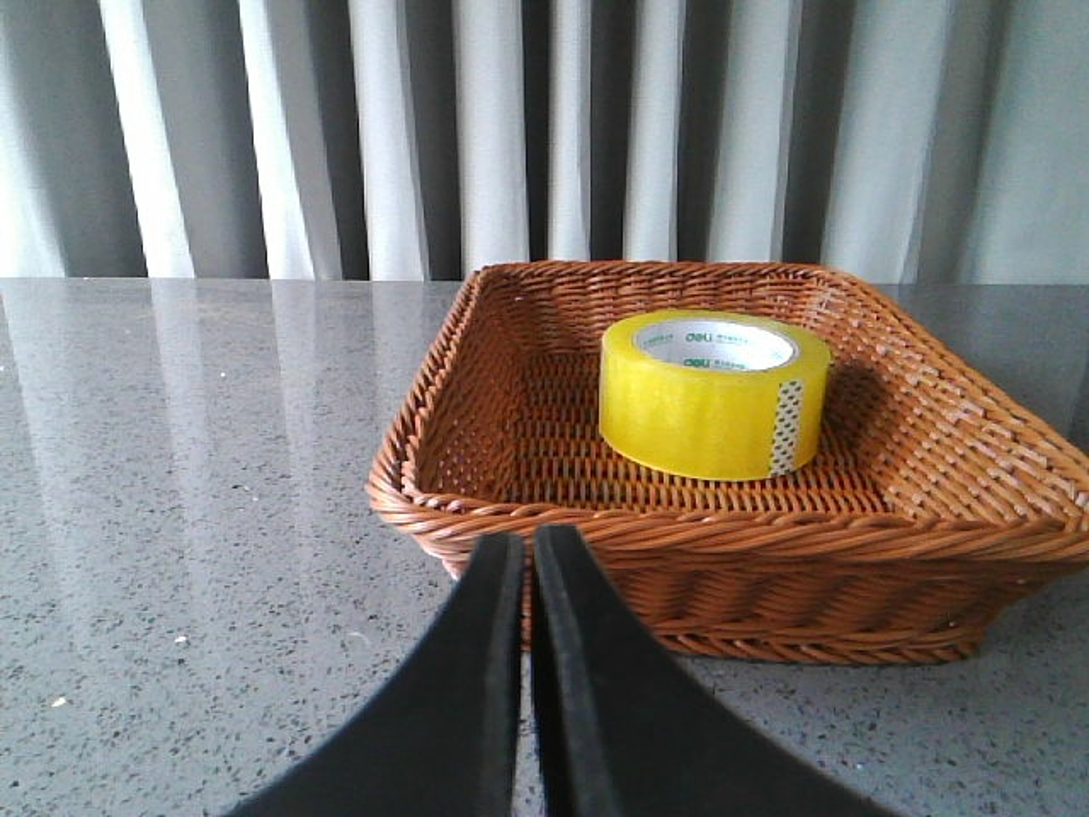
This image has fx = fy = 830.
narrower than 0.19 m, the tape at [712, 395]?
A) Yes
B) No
A)
